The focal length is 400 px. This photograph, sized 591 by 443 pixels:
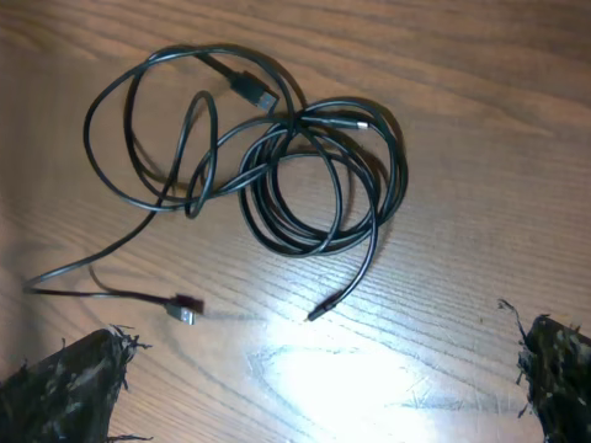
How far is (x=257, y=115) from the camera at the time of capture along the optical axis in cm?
31.5

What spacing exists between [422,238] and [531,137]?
0.094 meters

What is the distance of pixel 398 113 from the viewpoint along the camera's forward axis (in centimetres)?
27.6

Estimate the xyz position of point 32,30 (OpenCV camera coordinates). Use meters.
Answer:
(-0.255, -0.186, 0.395)

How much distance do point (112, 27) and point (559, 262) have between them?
40.3 centimetres

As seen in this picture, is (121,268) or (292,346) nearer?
(292,346)

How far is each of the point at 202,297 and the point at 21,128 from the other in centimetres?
25.9

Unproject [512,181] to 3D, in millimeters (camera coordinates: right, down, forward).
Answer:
(141, -26, 253)

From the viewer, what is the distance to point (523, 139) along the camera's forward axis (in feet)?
0.816

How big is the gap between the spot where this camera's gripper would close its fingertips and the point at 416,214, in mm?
203

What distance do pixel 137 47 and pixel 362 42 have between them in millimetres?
200

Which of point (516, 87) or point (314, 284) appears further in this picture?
point (314, 284)

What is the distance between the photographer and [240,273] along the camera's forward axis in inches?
13.03

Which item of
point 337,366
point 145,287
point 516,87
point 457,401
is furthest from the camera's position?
point 145,287

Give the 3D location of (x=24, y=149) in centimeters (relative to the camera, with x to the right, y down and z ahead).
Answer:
(-27.3, -7.3, 41.1)

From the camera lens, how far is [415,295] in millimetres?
281

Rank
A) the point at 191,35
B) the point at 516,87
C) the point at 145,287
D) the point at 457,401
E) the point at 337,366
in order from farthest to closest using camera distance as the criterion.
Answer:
the point at 145,287, the point at 191,35, the point at 337,366, the point at 457,401, the point at 516,87

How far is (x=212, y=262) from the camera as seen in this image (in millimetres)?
340

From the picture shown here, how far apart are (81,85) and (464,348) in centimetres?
39.6

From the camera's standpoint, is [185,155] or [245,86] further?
[185,155]

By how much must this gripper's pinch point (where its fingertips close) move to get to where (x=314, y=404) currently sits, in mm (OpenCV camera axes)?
(11, 110, 220)

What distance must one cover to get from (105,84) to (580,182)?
15.18 inches

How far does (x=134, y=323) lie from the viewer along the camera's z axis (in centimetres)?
37.6

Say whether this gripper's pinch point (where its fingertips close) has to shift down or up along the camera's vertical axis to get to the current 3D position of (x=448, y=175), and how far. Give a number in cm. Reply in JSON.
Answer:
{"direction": "up", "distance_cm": 6.6}

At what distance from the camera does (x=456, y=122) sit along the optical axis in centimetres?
26.3

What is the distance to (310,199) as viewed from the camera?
304 millimetres

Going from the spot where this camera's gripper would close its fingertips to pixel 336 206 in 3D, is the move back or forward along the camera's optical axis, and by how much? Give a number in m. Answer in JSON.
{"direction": "forward", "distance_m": 0.195}
